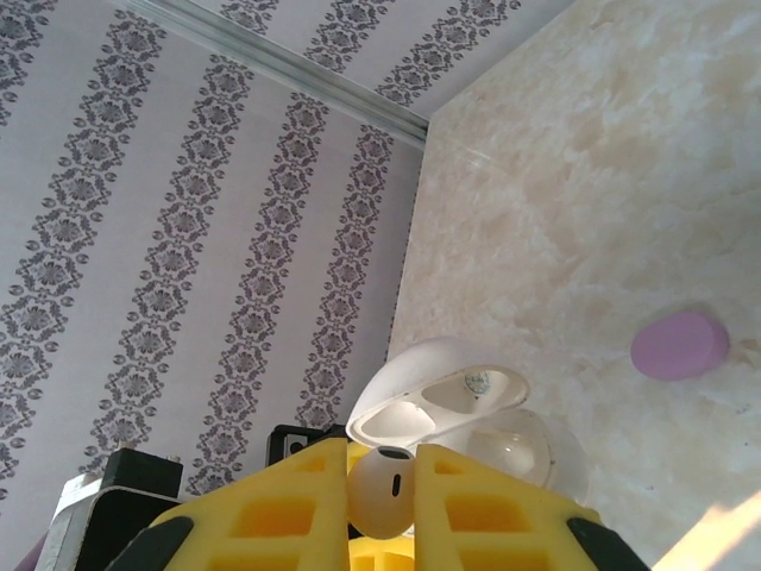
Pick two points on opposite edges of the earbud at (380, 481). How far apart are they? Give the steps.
Actual size ≈ 1.6 cm
Endpoints: (380, 447), (380, 538)
Size in pixels = 538 − 447 = 91 px
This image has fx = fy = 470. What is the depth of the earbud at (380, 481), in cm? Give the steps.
Depth = focal length × actual size ÷ size in pixels = 470 × 1.6 ÷ 91 = 8.3 cm
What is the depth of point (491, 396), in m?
0.104
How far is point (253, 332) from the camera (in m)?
0.716
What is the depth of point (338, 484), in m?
0.073
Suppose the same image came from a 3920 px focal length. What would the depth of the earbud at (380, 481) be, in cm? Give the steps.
Depth = focal length × actual size ÷ size in pixels = 3920 × 1.6 ÷ 91 = 68.9 cm
